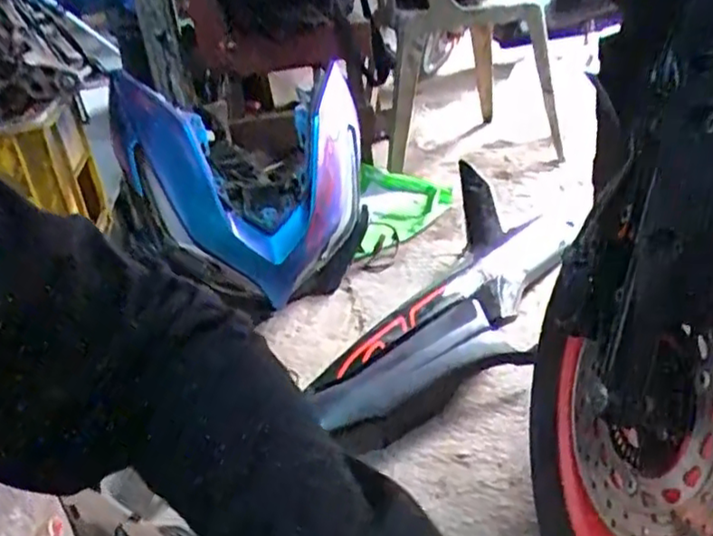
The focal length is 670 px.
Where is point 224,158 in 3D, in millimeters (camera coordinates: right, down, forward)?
(-275, -227, 1402)

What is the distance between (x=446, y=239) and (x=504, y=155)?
49.0 cm

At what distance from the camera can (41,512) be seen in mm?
781

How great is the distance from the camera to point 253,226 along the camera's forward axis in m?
1.092

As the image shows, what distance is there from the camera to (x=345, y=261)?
120.9 cm

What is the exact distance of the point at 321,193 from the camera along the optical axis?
3.790ft

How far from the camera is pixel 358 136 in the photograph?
1287mm

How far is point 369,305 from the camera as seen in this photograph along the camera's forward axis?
1.210m

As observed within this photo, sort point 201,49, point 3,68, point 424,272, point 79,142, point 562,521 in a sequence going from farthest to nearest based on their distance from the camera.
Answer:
1. point 201,49
2. point 424,272
3. point 79,142
4. point 3,68
5. point 562,521

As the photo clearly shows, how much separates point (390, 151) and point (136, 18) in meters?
0.666

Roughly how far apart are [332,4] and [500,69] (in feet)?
3.012

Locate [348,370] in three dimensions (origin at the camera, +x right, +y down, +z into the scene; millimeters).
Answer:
(-10, 139, 912)

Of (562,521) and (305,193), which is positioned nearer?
(562,521)

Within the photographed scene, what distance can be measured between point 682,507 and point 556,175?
116.3cm

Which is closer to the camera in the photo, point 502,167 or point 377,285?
point 377,285

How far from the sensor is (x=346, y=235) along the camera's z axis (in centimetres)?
121.3

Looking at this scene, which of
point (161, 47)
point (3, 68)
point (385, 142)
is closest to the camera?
point (3, 68)

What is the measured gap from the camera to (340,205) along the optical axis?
119.5cm

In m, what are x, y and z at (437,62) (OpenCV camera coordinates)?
(0.296, -0.751, 2.451)

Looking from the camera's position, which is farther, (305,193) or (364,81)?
(364,81)

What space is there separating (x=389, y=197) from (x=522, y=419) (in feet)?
2.091

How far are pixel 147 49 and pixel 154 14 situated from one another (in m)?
0.078

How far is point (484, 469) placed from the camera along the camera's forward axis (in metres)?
0.843
